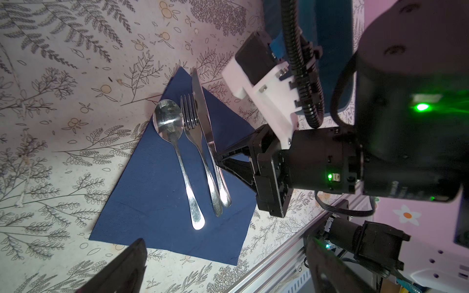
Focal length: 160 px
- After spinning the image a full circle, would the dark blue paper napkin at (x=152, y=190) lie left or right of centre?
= left
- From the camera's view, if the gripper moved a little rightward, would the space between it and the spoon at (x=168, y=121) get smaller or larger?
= larger
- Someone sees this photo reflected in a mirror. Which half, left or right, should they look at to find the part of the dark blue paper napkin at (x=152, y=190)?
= right
